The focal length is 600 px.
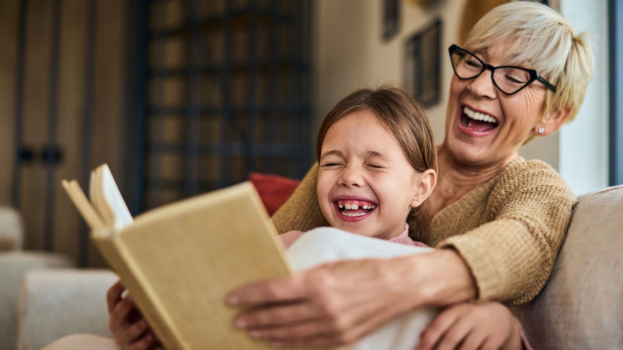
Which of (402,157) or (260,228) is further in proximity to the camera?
(402,157)

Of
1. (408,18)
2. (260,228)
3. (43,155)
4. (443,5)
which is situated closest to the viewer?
(260,228)

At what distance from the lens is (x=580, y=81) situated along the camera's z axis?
1340mm

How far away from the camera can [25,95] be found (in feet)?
16.4

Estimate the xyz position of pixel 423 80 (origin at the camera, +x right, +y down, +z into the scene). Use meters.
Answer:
(0.49, -0.41, 2.59)

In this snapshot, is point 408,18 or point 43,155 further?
point 43,155

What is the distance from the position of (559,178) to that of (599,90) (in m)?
0.70

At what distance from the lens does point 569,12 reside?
1650 millimetres

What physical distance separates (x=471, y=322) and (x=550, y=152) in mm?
1078

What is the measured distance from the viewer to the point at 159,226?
61 cm

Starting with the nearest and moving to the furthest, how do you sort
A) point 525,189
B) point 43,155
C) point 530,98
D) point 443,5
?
point 525,189 → point 530,98 → point 443,5 → point 43,155

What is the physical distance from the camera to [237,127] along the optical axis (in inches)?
191

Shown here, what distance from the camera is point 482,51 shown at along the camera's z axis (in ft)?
4.37

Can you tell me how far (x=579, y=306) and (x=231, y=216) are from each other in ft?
1.74

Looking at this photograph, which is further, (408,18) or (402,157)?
(408,18)

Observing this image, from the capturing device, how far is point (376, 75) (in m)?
3.19

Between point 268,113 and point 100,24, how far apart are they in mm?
1864

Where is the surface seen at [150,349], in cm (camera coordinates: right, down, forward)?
(-25, 27, 92)

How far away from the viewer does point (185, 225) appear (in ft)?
1.99

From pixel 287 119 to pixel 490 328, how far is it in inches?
165

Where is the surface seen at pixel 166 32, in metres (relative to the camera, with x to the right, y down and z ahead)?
(-1.07, -1.05, 4.40)

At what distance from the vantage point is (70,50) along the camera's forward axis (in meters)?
5.14

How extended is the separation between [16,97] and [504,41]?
15.2ft
